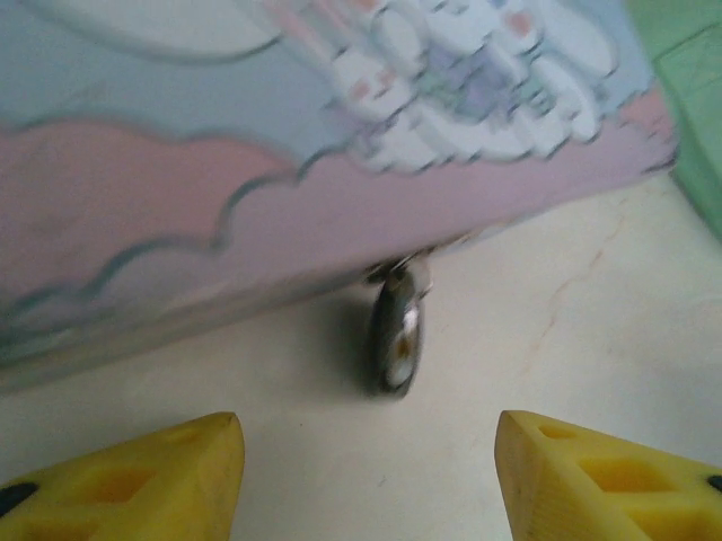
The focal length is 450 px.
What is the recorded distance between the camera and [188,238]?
0.139ft

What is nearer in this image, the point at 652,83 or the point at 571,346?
the point at 652,83

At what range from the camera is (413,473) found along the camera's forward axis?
134 mm

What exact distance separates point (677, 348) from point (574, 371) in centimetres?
10.7

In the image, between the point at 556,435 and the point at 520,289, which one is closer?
the point at 556,435

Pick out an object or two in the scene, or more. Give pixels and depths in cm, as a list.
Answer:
- padlock (397, 334): 10.7 cm

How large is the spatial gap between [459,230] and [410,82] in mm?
24

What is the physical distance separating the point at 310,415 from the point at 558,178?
85 mm

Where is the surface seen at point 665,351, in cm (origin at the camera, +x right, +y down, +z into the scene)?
(16.9, 4.5, 24.4)

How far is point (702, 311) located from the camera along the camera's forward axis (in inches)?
11.31

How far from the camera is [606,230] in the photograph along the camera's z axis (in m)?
0.244

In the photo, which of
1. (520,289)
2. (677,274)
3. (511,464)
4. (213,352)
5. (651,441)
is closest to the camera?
(511,464)

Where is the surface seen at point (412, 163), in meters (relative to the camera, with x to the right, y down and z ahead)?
(0.007, -0.015, 0.063)

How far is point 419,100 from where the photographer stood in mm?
67

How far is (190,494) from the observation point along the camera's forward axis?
2.71 inches

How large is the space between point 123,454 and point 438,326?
0.106 metres

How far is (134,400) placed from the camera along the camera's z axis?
0.099 metres

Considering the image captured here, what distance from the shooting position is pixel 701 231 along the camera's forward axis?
0.325 metres
